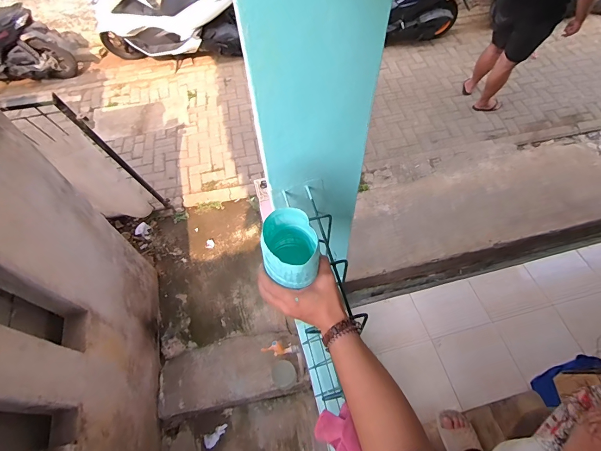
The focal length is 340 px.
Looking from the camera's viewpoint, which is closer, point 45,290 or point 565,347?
point 45,290

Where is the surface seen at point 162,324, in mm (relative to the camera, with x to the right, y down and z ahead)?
(-1018, 728, 2478)

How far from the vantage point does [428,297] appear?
7.311 feet

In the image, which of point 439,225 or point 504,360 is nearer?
point 504,360

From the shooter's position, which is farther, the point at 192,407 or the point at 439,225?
the point at 439,225

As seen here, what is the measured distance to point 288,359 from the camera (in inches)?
81.51

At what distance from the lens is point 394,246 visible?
249.5 cm

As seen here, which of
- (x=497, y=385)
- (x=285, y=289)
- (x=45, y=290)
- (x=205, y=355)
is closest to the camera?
(x=285, y=289)

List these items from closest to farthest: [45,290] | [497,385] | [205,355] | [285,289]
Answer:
1. [285,289]
2. [45,290]
3. [497,385]
4. [205,355]

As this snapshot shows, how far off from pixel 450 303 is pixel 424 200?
834 mm

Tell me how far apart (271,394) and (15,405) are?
130.5 cm

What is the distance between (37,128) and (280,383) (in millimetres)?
2018

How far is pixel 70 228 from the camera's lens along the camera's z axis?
1.679 metres

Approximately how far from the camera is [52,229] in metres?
1.543

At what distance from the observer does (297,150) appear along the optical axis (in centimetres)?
60.3

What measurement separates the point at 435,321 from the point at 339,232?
5.296 feet

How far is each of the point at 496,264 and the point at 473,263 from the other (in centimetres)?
17.0

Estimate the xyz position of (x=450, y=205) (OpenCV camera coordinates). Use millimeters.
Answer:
(1172, -153, 2624)

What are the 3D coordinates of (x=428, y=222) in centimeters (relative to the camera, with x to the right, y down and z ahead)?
(97.5, -2.6, 255.4)

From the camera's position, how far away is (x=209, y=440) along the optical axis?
211.3 centimetres

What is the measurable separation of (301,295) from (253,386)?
6.403 feet

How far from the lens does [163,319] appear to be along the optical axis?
251.3 cm

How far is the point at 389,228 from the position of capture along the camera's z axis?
8.438ft
